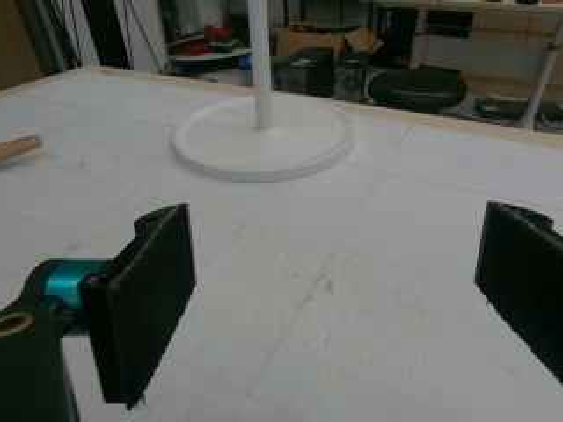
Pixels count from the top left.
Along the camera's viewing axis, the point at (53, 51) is 200 centimeters out.
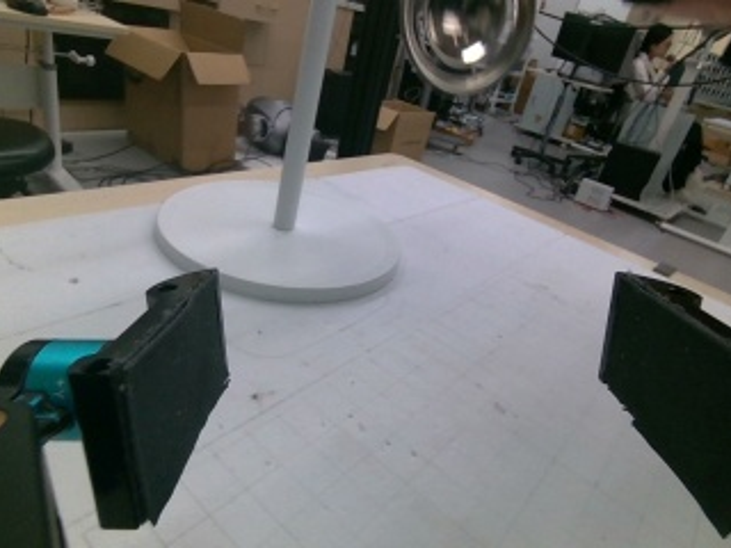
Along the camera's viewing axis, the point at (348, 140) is 158 centimeters out.
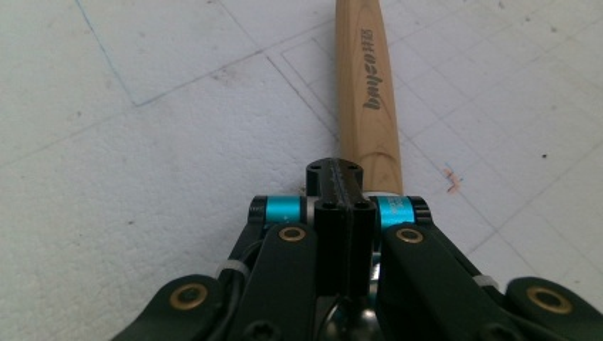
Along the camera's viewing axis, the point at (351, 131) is 11 centimeters out.
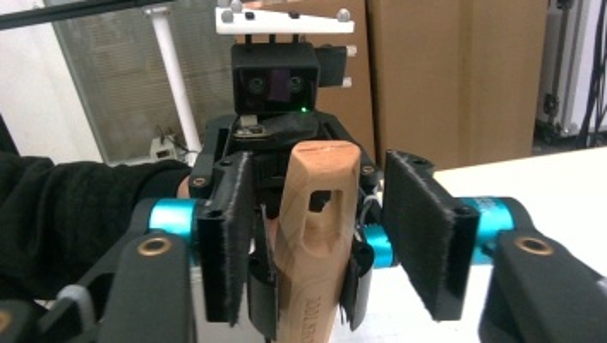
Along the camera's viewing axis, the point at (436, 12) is 164 centimeters out.
